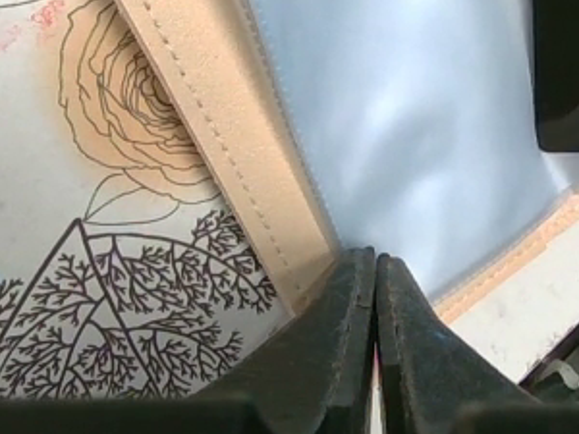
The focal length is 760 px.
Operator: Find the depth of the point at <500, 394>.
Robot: 0.079 m.
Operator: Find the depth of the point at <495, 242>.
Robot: 0.161 m.
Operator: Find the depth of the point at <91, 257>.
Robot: 0.134 m.
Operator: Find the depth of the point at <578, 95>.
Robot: 0.150 m.
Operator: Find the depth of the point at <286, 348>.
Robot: 0.096 m.
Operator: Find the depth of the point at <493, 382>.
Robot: 0.084 m.
